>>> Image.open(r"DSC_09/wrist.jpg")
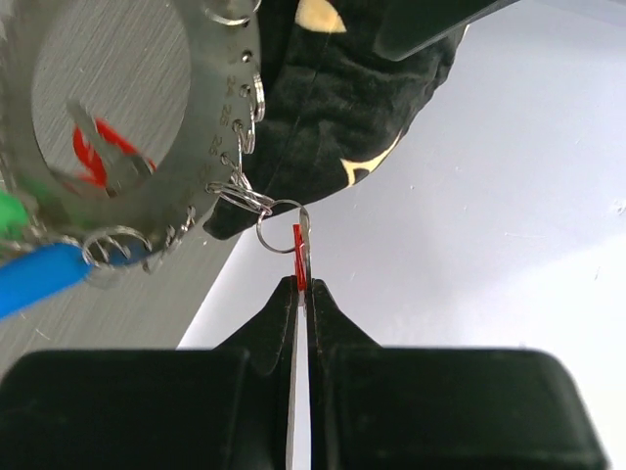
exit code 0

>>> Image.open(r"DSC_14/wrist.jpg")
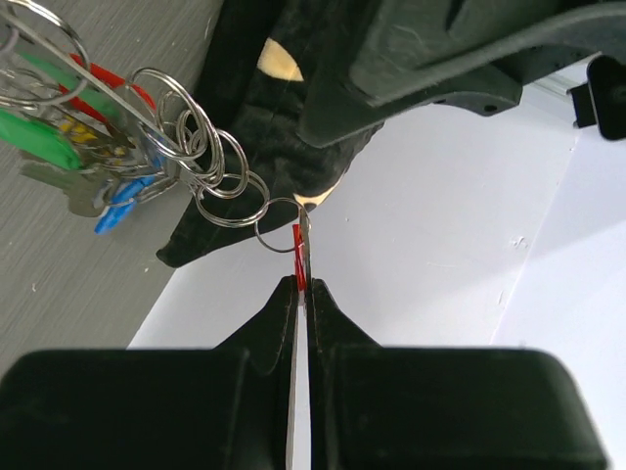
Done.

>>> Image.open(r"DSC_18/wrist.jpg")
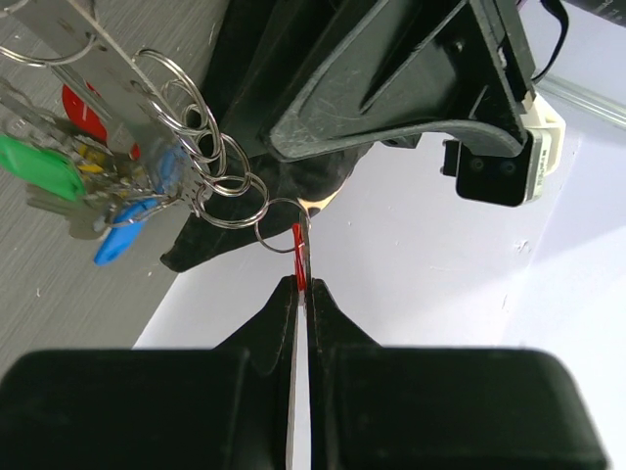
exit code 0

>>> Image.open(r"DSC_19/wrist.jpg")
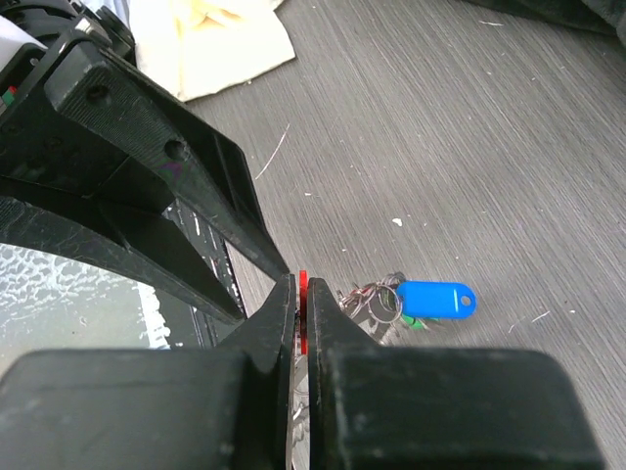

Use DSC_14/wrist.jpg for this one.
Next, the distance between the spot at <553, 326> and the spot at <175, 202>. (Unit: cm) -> 68.9 cm
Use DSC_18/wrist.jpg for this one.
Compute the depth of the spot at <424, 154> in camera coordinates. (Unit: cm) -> 78.0 cm
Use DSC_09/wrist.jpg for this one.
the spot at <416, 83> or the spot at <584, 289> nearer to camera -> the spot at <416, 83>
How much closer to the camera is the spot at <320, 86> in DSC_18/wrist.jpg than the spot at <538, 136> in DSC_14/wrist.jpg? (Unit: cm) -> 66.7 cm
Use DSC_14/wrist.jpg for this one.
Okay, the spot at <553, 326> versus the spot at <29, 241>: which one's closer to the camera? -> the spot at <29, 241>
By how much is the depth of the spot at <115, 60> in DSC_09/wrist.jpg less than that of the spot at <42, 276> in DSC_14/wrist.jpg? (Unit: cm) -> 6.3 cm
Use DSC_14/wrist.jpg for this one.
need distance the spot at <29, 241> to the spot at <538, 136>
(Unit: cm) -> 87.6 cm
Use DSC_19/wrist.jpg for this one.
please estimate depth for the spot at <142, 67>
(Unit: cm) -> 53.6 cm
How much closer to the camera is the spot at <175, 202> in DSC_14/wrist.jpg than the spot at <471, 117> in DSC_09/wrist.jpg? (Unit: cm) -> 10.8 cm
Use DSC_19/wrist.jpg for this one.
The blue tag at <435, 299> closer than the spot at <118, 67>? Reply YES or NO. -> NO
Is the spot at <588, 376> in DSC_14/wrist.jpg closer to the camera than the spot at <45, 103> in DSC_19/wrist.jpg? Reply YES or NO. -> NO
